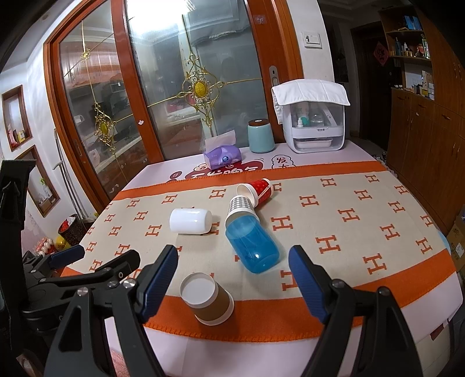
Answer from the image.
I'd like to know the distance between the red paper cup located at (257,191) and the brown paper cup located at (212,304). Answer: 28.7 centimetres.
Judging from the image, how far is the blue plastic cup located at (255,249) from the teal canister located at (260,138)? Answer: 54.0 centimetres.
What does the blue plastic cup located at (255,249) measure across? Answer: 6.8 centimetres.
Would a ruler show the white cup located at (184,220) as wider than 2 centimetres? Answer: Yes.
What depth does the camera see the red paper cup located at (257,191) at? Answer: 43.2 centimetres.
